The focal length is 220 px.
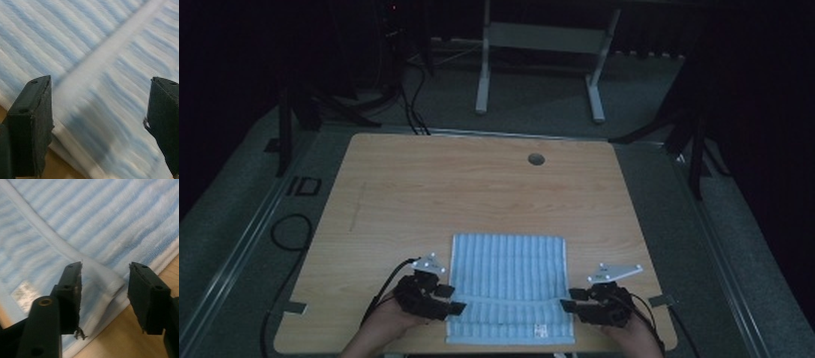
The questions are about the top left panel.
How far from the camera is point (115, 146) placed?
0.419 feet

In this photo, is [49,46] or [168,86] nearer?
[168,86]

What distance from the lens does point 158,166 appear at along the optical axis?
0.138 meters

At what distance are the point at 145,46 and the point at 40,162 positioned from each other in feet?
0.434

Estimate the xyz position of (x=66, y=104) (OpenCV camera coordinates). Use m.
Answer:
(-0.014, 0.009, 0.127)

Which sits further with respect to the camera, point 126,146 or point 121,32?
point 121,32

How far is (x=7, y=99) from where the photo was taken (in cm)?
11.8

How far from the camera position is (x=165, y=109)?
0.091 m

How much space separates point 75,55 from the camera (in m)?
0.151

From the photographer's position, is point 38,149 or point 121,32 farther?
point 121,32

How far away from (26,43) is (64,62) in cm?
2.7

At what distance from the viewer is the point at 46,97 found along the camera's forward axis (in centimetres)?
8.9

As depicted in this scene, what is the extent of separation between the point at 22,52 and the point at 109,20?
0.075 metres

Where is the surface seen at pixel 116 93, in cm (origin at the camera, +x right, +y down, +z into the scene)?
(1.9, 0.3, 15.3)

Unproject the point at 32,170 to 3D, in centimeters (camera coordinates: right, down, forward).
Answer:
(-1.9, 2.7, 7.3)

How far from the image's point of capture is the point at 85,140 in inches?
4.68

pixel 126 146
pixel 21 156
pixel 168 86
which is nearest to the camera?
pixel 21 156

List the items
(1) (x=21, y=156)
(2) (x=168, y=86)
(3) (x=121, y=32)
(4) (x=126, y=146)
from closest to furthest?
1. (1) (x=21, y=156)
2. (2) (x=168, y=86)
3. (4) (x=126, y=146)
4. (3) (x=121, y=32)

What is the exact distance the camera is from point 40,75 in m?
0.136

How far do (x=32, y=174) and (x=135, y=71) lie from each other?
0.114 m

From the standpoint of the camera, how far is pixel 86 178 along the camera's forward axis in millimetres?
127

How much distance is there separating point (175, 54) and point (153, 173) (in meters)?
0.103

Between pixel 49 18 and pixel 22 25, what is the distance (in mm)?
20
